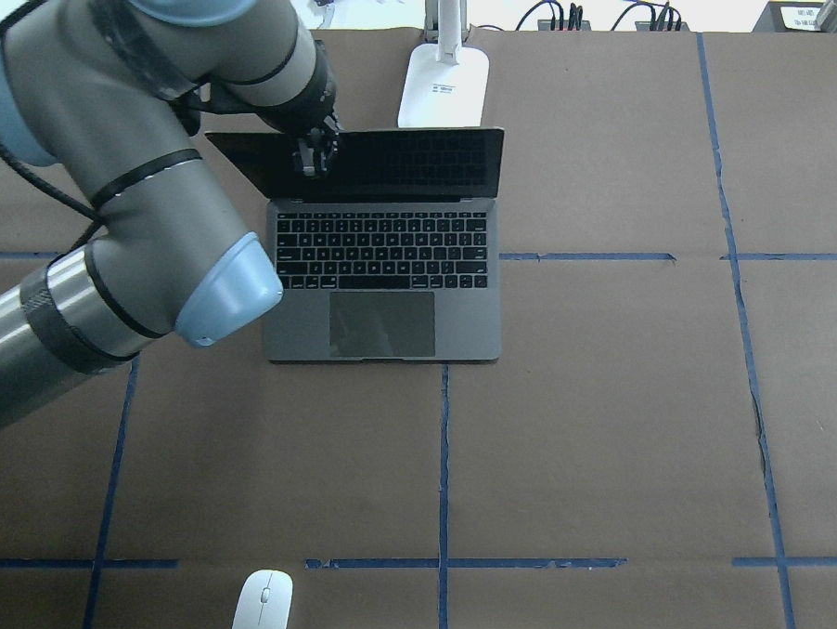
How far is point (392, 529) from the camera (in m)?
0.768
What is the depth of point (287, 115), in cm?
50.9
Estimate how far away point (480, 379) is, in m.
0.833
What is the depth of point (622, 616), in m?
0.738
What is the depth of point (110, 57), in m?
0.372
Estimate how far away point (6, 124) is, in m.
0.377
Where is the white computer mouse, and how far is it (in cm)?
(261, 623), 70.6 cm
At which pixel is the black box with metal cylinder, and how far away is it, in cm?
(830, 16), 108.0 cm
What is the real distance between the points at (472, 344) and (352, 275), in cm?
18.2
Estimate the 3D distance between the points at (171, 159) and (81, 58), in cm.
6.9
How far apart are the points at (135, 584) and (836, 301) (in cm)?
95.2
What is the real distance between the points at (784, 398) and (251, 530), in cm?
68.0
